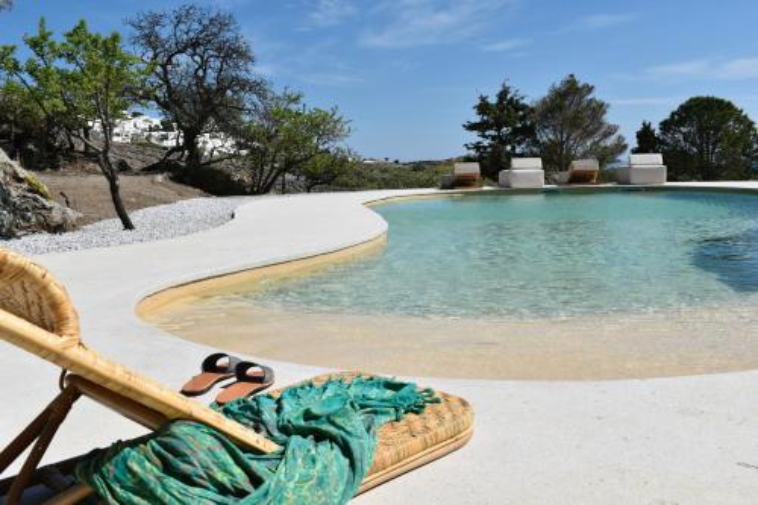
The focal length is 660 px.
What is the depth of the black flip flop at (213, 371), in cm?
302.0
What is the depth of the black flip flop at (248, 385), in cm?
288.9
